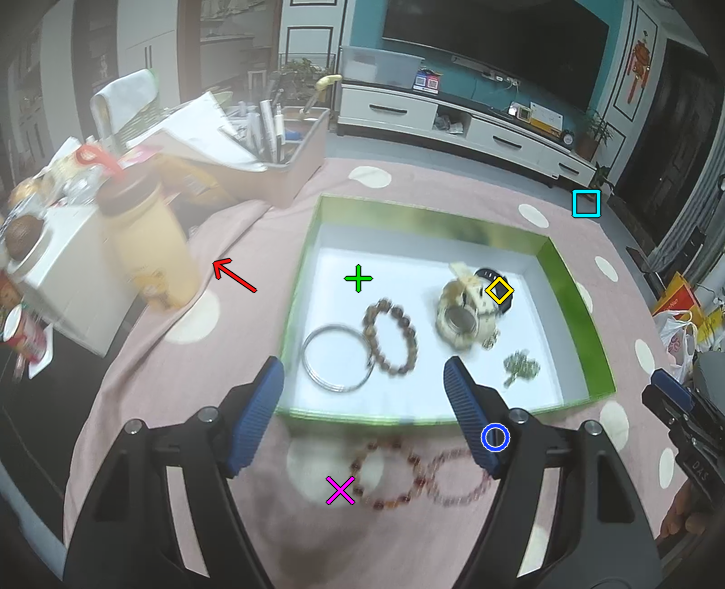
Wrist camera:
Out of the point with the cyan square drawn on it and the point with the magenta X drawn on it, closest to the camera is the point with the magenta X drawn on it.
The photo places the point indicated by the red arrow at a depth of 27.5 centimeters.
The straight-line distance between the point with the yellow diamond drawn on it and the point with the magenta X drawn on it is 27.0 centimeters.
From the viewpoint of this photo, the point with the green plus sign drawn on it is 29.5 centimeters away.
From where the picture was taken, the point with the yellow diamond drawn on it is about 30.5 centimeters away.
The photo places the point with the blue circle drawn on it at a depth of 6.7 centimeters.
